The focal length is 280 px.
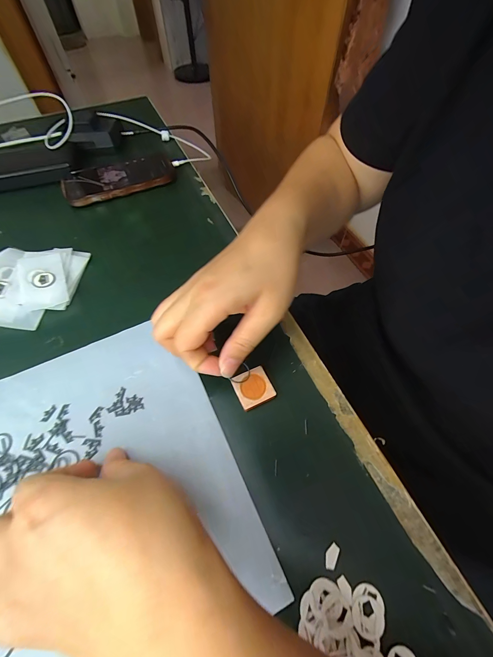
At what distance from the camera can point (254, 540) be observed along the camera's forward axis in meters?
0.181

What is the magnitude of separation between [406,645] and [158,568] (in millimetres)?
157

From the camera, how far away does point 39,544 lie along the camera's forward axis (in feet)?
0.392

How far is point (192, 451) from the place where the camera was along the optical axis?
0.210 meters

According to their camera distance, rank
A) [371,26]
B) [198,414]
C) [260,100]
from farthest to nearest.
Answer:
[260,100]
[371,26]
[198,414]

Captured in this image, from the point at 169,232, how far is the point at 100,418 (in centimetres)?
23.1

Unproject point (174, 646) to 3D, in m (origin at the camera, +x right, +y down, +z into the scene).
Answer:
(-0.024, 0.107, 0.093)

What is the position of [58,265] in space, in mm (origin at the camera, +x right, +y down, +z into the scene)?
(-205, -68, 302)

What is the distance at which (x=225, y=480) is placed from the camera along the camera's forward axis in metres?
0.201

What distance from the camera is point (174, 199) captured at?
38.0 centimetres

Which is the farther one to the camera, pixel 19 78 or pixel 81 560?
pixel 19 78

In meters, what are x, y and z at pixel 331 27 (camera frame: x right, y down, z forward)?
(0.239, -0.846, 0.775)

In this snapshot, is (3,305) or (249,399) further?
(3,305)

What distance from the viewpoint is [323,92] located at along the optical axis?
36.64 inches

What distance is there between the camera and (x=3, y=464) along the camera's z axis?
0.678ft

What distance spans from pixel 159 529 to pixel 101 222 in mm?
362

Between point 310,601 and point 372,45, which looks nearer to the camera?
point 310,601

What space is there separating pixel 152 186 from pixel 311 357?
32.7 cm

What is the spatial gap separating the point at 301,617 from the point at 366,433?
0.119 meters

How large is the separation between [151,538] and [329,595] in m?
0.124

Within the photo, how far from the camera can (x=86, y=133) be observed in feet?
1.379

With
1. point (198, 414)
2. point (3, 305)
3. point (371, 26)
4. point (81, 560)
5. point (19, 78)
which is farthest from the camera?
point (19, 78)

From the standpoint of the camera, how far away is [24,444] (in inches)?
8.45
